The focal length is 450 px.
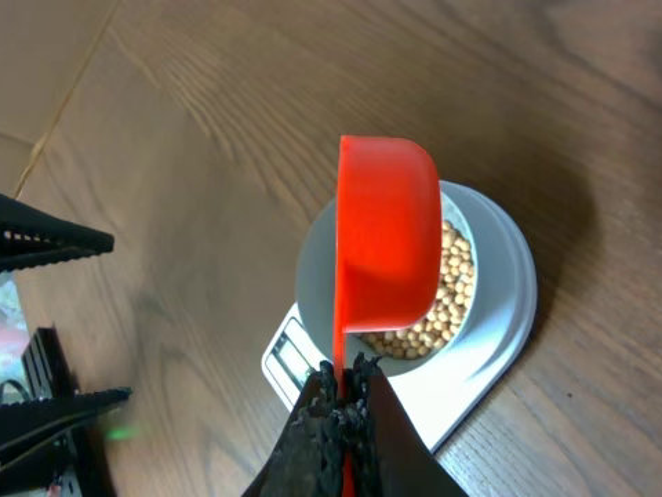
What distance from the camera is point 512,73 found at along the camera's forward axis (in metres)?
0.33

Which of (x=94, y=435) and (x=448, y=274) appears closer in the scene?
(x=448, y=274)

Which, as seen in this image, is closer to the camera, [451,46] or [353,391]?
[353,391]

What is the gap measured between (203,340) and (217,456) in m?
0.11

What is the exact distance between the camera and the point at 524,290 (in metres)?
0.27

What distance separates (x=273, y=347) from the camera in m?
0.38

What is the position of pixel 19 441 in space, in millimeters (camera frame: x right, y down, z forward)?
(-140, 87, 201)

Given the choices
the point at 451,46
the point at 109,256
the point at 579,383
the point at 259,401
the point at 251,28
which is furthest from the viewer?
the point at 109,256

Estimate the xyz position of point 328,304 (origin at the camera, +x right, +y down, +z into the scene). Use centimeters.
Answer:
(-0.1, 3.8, 30.6)

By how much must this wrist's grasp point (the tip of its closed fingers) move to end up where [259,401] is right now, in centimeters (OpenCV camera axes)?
(-6.4, 10.2, 30.8)

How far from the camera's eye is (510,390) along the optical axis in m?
0.28

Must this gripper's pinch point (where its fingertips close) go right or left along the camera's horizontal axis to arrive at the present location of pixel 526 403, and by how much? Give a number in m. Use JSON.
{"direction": "right", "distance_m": 0.121}

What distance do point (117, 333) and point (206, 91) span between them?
322 mm

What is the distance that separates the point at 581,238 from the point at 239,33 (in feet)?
1.49

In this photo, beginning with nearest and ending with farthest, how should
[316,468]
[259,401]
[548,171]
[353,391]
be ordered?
[316,468] < [353,391] < [548,171] < [259,401]

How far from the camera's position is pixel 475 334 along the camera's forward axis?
262mm

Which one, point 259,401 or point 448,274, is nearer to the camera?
point 448,274

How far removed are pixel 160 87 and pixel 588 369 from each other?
613 mm

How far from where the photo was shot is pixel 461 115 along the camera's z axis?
1.124ft

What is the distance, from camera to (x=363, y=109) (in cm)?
40.1

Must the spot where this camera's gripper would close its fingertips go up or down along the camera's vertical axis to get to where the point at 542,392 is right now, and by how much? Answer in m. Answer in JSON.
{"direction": "down", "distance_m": 0.053}

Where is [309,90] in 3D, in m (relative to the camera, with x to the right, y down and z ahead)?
(-0.021, -0.159, 0.448)

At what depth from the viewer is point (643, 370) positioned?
244 mm

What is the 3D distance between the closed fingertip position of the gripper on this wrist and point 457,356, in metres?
0.19

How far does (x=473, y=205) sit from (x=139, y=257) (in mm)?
441

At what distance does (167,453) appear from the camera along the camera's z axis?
0.46 metres

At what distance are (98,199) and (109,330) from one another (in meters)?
0.21
